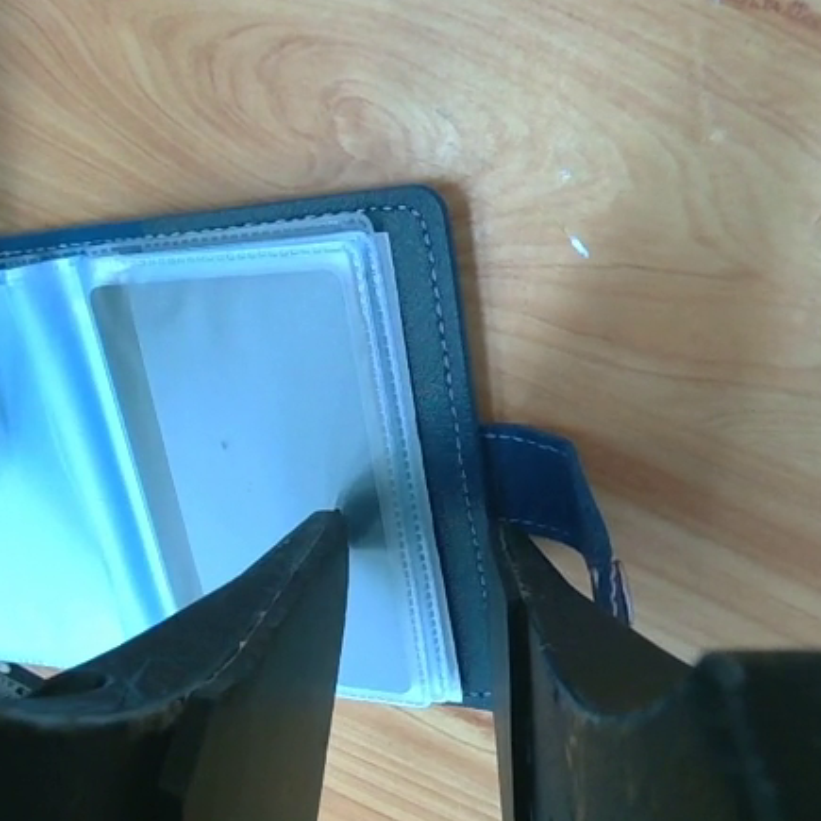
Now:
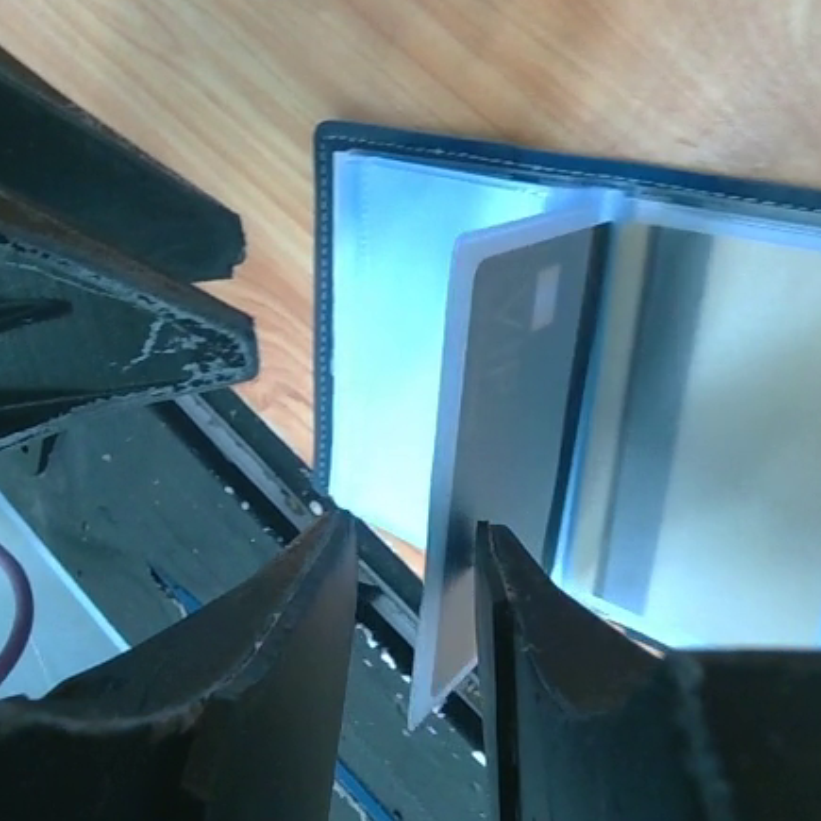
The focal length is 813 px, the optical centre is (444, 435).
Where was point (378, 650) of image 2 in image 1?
hidden
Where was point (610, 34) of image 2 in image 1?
[4, 123]
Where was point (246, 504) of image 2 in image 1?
out of view
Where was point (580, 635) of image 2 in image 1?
on the gripper
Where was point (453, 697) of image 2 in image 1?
hidden
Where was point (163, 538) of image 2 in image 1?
out of view
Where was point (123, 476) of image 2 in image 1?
out of view
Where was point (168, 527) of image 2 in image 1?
out of view
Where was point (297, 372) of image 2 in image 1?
out of view
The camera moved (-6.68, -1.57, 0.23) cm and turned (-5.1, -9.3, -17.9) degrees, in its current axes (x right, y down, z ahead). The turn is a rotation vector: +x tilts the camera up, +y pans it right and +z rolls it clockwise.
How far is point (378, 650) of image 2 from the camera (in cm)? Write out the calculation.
In image 1: hidden, so can't triangulate
Depth: about 25.7 cm
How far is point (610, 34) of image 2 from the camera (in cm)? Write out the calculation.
In image 1: (4, 123)
Lens distortion: small
With the camera's turn undone = (4, 123) rotated by (5.1, 9.3, 17.9) degrees = (268, -40)
Disparity in x = 268 - 610 = -342 px
Pixels from centre = 268 - 444 = -176 px
Depth = (focal length * move right - pixels from centre * move ahead) / disparity = (813 * (-6.68) - (-176) * 0.23) / (-342) = (-5430.84 - (-40.48)) / (-342) = -5390.36 / (-342) = 15.8 cm
